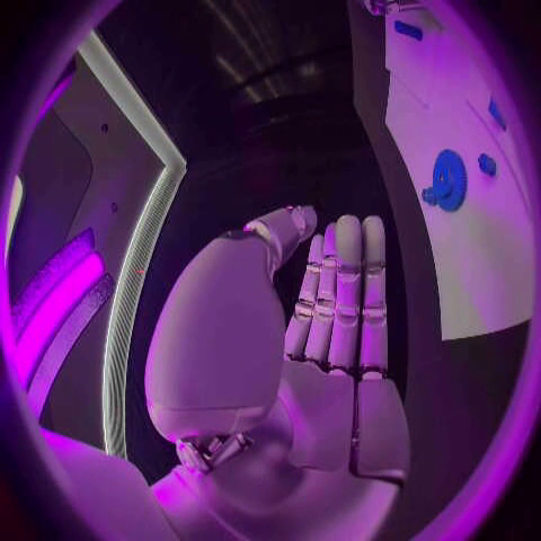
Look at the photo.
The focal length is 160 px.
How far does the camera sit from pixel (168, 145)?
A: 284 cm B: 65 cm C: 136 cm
C
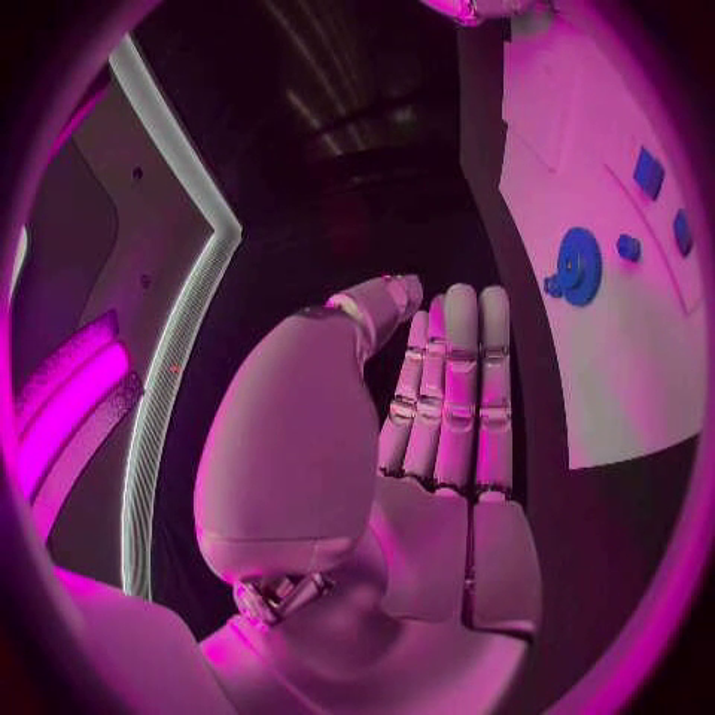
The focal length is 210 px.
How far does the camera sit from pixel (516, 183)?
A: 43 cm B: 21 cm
B
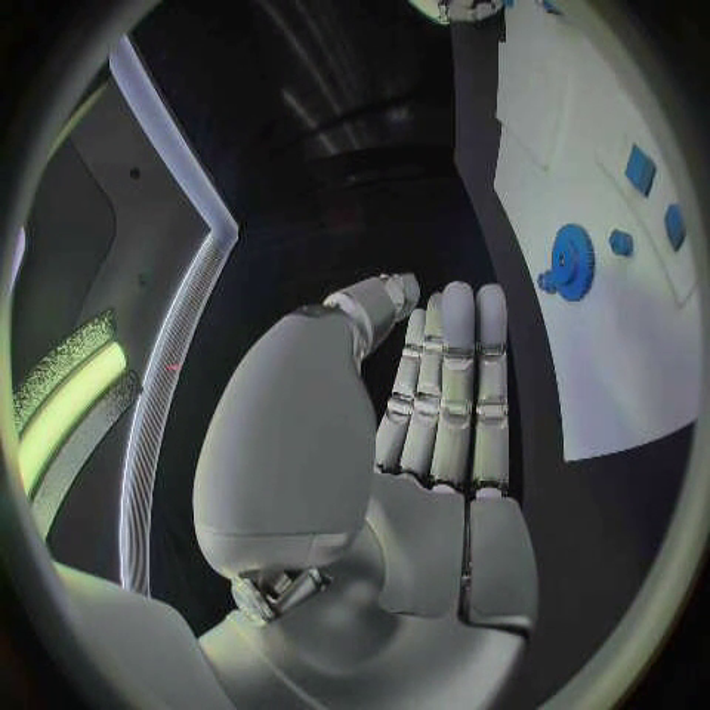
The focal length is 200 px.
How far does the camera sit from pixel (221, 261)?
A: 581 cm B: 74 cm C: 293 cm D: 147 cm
D
